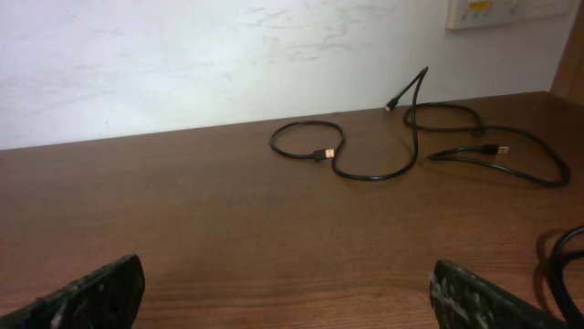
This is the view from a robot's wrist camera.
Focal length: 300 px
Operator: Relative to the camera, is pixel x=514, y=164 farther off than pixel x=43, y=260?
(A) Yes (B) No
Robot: A
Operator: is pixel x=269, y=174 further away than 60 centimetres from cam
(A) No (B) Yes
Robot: A
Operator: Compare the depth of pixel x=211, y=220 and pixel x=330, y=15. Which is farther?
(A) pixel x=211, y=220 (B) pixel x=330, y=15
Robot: B
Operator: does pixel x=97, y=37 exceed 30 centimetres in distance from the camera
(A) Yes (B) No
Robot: A
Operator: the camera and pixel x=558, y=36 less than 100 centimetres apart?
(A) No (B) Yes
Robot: B
